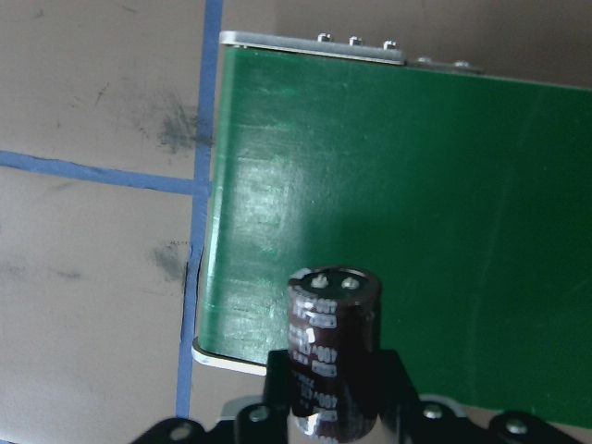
How far above or below the gripper's pointing line does the capacitor @ (334, 328) sit in the in-hand camera?
up 29 mm
The capacitor @ (334, 328) is how far from the camera?
130 mm
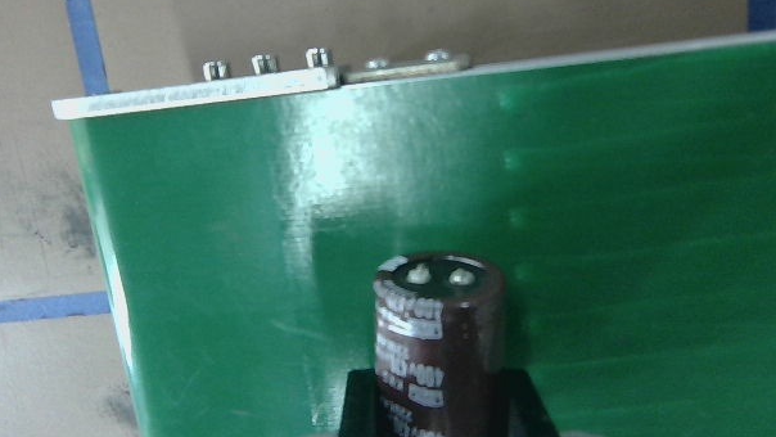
How far above or below the gripper's pointing line does the capacitor @ (440, 300) sit in the in-hand camera?
up 37 mm
The capacitor @ (440, 300) is how far from the camera?
132 mm
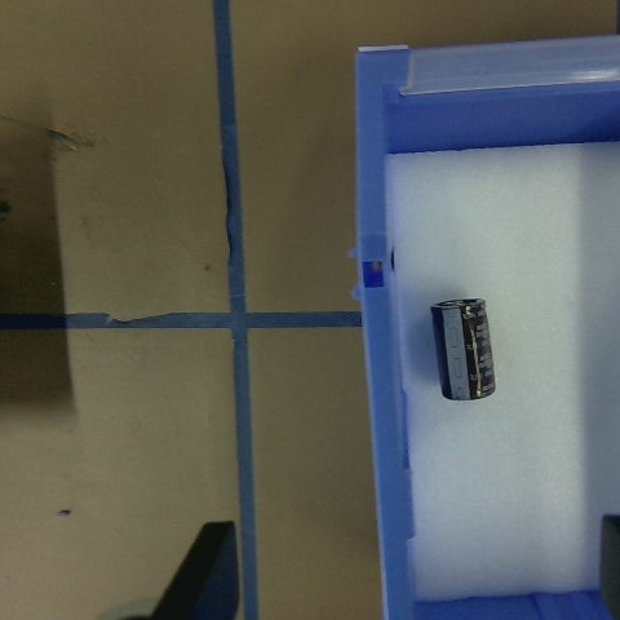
How far above or below the gripper's pointing line does the capacitor @ (460, 319) sit in the in-hand camera?
up 36 mm
The capacitor @ (460, 319) is how far from the camera?
343 mm
